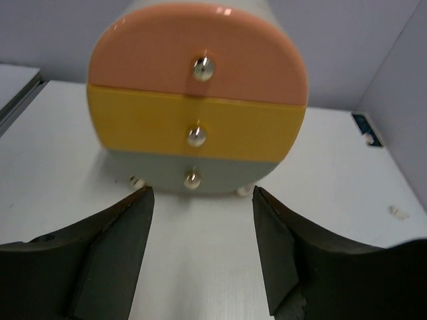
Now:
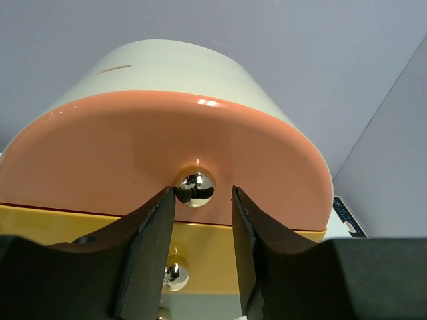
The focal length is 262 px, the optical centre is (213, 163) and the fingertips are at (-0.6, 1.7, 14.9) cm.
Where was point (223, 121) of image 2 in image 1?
[220, 21]
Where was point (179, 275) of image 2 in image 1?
[199, 135]
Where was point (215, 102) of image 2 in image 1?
[220, 8]
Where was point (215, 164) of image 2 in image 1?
[216, 52]
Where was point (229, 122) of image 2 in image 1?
[222, 20]
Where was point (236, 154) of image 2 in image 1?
[229, 44]
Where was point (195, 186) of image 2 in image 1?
[202, 66]
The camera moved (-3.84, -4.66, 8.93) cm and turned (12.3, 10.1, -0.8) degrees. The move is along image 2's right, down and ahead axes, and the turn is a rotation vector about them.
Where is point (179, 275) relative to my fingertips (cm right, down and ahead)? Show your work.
In image 1: (199, 135)
Lens distortion: small
Corrected for the turn = (199, 135) rotated by (-12.3, -10.1, 0.8) degrees = (152, 191)
Shift in y = 191 - 275 = -84 px
Pixels from centre = 191 - 163 = 28 px
Depth = (focal length * move down - pixels from centre * move ahead) / shift = (262 * (-4.66) - 28 * 8.93) / (-84) = (-1220.92 - 250.04) / (-84) = -1470.96 / (-84) = 17.5 cm
Right of the camera = (x - centre x) * depth / focal length = (179 - 213) * 17.5 / 262 = -2.3 cm
Down from the camera = (y - centre y) * depth / focal length = (275 - 163) * 17.5 / 262 = 7.5 cm
Offset = (right, down, depth) - fingertips = (-2.3, 7.5, 17.5) - (-0.6, 1.7, 14.9) = (-1.7, 5.8, 2.6) cm
Between the fingers? no
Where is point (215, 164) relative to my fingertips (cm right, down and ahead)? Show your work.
In image 1: (216, 52)
Lens distortion: small
Corrected for the turn = (216, 52) rotated by (-12.3, -10.1, 0.8) degrees = (172, 113)
Shift in y = 113 - 164 = -51 px
Pixels from centre = 113 - 163 = -50 px
Depth = (focal length * move down - pixels from centre * move ahead) / shift = (262 * (-4.66) - (-50) * 8.93) / (-51) = (-1220.92 - (-446.5)) / (-51) = -774.42 / (-51) = 15.2 cm
Right of the camera = (x - centre x) * depth / focal length = (215 - 213) * 15.2 / 262 = 0.1 cm
Down from the camera = (y - centre y) * depth / focal length = (164 - 163) * 15.2 / 262 = 0.1 cm
Offset = (right, down, depth) - fingertips = (0.1, 0.1, 15.2) - (-0.6, 1.7, 14.9) = (0.7, -1.6, 0.3) cm
Between the fingers? maybe
